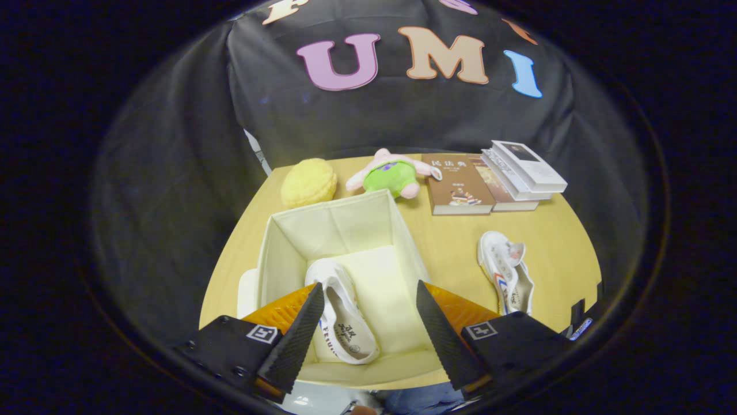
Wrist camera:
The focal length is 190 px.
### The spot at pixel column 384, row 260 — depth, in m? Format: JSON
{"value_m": 0.364}

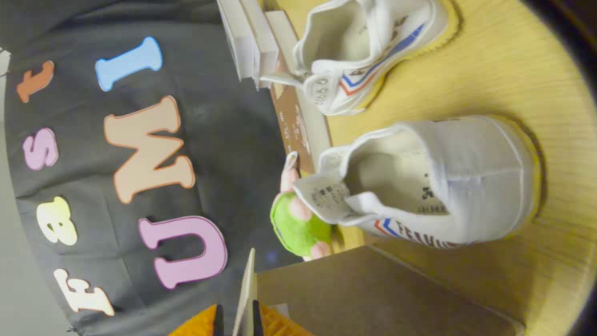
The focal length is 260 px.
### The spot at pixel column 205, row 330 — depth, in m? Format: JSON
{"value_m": 0.089}

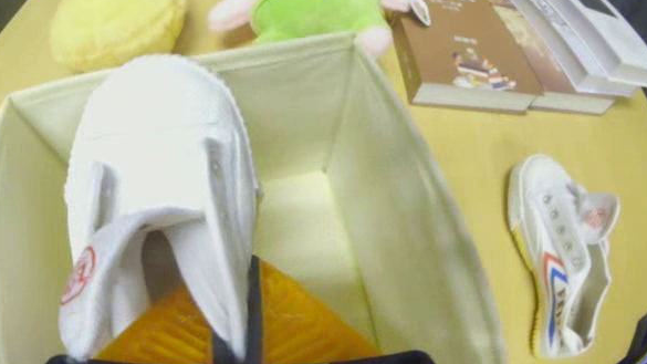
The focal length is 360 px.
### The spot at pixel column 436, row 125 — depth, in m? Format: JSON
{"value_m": 0.381}

